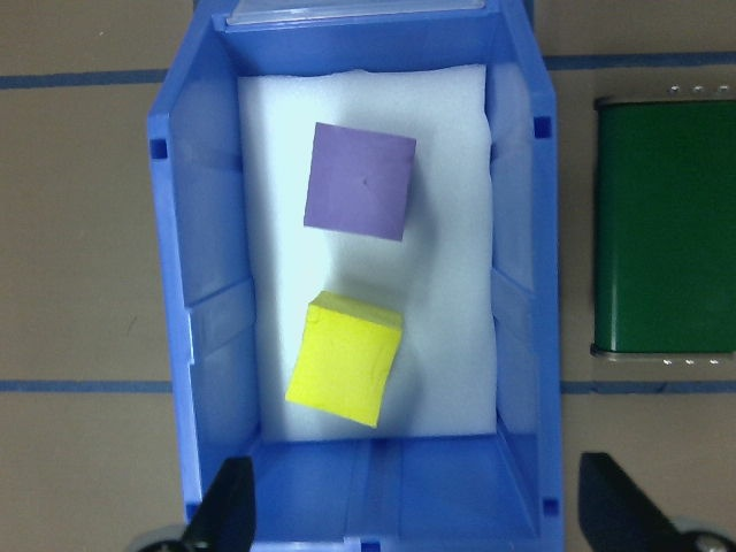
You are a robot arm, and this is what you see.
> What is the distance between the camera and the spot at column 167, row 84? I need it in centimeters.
Around 29.1 cm.
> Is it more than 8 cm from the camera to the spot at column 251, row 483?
Yes
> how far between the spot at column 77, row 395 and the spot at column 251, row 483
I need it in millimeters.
Close to 373 mm.
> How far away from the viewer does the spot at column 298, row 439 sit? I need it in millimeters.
Depth: 387 mm.
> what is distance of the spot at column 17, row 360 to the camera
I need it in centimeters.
I'd estimate 44.2 cm.
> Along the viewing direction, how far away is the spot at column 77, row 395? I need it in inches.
About 17.4 in from the camera.
